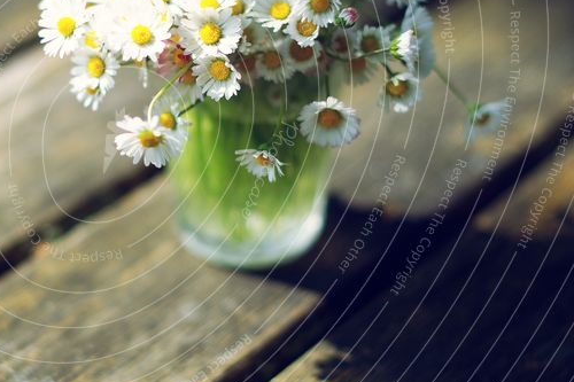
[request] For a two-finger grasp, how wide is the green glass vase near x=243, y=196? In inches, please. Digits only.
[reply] 2.3
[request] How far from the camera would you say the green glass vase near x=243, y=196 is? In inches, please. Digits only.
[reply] 22.9
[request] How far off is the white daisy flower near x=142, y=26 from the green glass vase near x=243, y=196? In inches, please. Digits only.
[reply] 4.0
